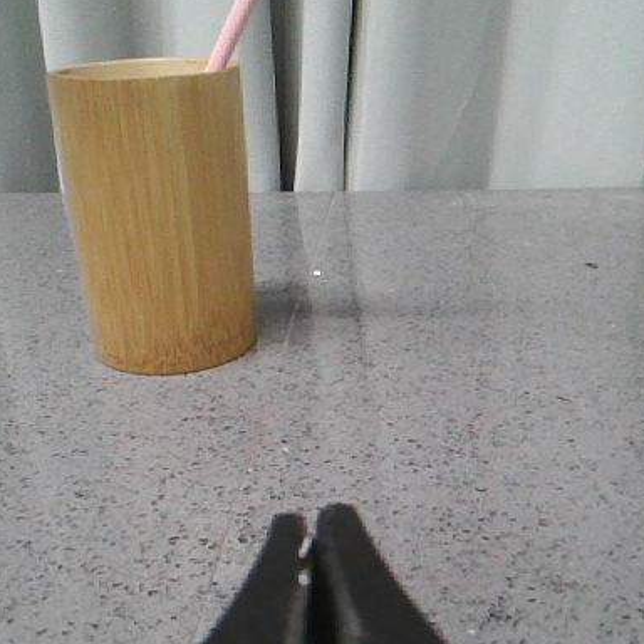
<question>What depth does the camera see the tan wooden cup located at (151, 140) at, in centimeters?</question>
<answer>About 32.7 cm.</answer>
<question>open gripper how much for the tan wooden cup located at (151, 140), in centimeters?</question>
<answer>My estimate is 7.5 cm.</answer>
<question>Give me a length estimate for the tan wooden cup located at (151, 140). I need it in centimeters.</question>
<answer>Roughly 14.5 cm.</answer>
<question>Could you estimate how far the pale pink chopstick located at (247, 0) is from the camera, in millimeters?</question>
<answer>Close to 323 mm.</answer>
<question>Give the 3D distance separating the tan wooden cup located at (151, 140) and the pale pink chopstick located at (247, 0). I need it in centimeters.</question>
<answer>About 6.5 cm apart.</answer>
